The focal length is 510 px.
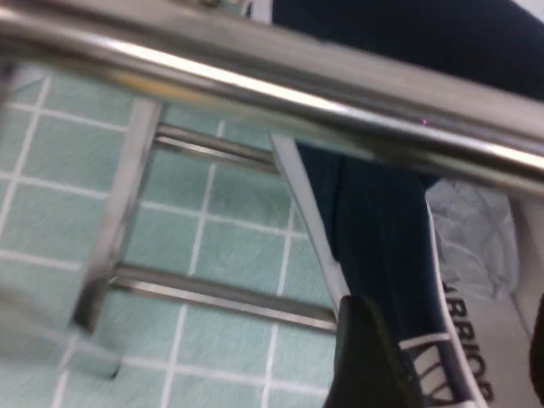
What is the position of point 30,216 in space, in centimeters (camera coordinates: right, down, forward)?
(-11.9, 0.6, 25.2)

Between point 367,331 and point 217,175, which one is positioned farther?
point 217,175

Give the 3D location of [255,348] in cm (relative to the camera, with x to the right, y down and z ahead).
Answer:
(-0.8, 7.2, 25.5)

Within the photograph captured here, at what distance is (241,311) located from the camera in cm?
25.9

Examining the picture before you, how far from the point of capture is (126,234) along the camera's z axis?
259mm

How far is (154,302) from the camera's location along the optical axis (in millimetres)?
252

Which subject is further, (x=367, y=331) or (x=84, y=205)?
(x=84, y=205)

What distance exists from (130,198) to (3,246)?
63 millimetres

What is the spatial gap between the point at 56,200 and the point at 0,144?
4.1 centimetres

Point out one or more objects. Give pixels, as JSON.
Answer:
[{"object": "shoe", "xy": [378, 237]}, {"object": "rack bar", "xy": [292, 97]}]

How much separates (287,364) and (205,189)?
0.100 metres

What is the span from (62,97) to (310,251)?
0.157 metres

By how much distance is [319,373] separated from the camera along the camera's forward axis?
258 millimetres

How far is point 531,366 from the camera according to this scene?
0.375 feet

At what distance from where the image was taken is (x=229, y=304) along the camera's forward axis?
0.849 feet

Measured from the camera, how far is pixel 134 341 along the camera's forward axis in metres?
0.244

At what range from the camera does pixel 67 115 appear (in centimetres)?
27.2
